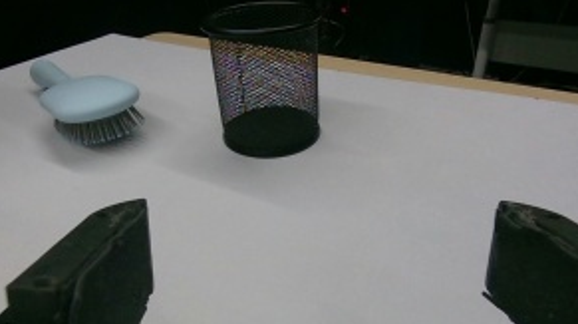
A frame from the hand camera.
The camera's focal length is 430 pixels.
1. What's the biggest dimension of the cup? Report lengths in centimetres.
Around 12.3 cm, longest side.
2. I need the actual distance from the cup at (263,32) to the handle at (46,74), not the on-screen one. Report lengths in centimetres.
Estimated: 30.1 cm.
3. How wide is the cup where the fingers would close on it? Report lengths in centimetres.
roughly 7.6 cm
